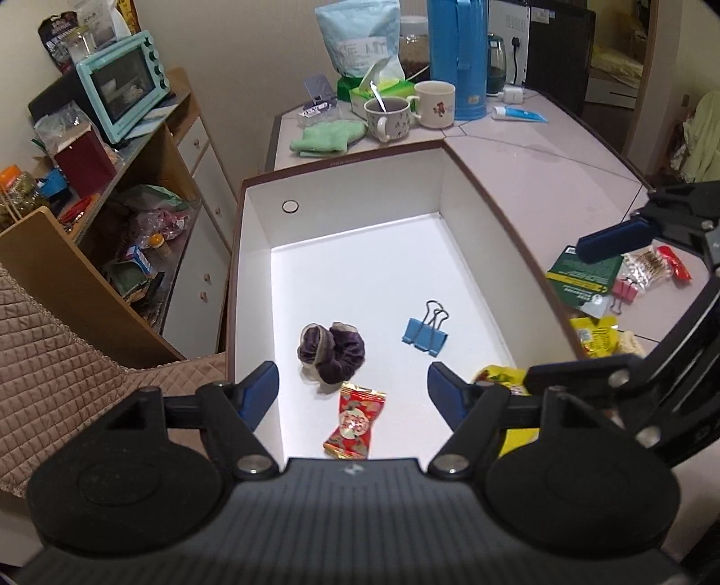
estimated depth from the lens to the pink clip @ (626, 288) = 315 millimeters.
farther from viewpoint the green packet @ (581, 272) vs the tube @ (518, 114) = The tube.
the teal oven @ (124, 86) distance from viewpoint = 747 millimeters.
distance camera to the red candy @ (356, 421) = 278 millimeters.
